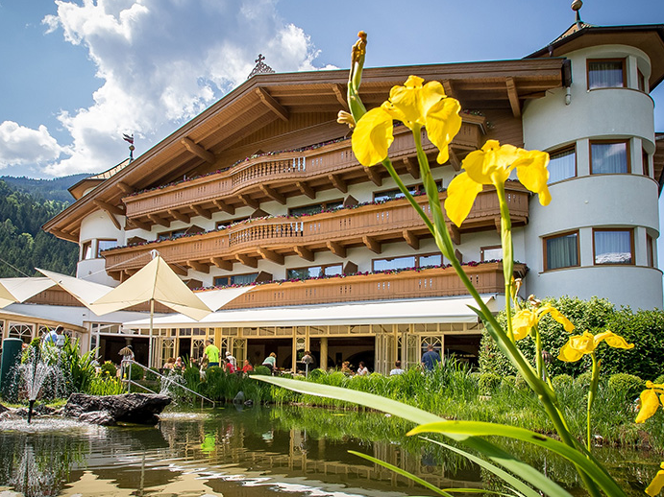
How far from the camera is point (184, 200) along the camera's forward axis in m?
27.7

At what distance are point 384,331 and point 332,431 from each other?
1162cm

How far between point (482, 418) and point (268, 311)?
45.7 feet

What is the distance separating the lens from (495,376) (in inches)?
471

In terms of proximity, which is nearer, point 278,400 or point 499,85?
point 278,400

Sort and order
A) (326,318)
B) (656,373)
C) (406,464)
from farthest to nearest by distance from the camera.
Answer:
1. (326,318)
2. (656,373)
3. (406,464)

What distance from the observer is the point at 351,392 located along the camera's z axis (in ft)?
3.65

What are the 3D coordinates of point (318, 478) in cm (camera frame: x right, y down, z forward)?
(-13, 215, 553)

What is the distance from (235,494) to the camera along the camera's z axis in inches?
186

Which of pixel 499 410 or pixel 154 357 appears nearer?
pixel 499 410

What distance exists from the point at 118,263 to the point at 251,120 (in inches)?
378

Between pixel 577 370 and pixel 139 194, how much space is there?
75.0 feet

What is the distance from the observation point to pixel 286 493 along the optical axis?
190 inches

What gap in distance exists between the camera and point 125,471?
5.64 metres

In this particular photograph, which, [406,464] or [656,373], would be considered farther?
[656,373]

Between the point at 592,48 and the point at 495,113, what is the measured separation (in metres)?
3.72

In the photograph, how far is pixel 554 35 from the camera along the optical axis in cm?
2237

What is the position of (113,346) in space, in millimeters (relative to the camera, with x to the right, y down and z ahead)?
(-12256, 5533, 32868)

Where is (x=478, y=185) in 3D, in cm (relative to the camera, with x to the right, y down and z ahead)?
(31, -13, 127)

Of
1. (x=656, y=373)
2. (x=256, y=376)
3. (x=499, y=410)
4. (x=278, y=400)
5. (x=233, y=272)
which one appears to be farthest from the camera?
(x=233, y=272)

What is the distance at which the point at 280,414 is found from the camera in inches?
479

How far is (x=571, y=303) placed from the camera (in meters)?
14.3

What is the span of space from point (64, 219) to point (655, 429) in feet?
102
